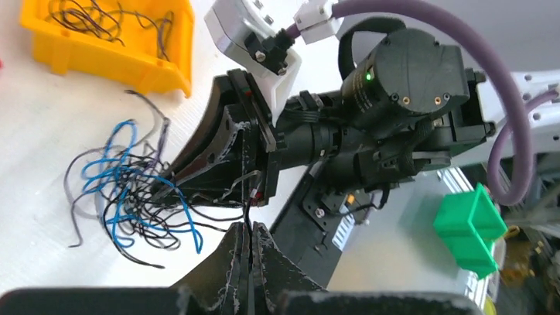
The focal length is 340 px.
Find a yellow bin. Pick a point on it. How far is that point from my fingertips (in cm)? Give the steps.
Where the fingertips would meet: pixel (251, 231), depth ≈ 14.9 cm
Yellow bin: pixel (124, 59), depth ≈ 33.7 cm
Ahead = object depth - fingertip depth = 33.7 - 14.9 = 18.8 cm
Right of the fingertips ≈ -13.1 cm
Down from the fingertips ≈ -14.9 cm
Straight-line distance = √(ahead² + right² + down²) = √(18.8² + (-13.1)² + (-14.9)²) = 27.3 cm
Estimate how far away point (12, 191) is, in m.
0.323
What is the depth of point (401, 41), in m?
0.208
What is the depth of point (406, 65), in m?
0.208
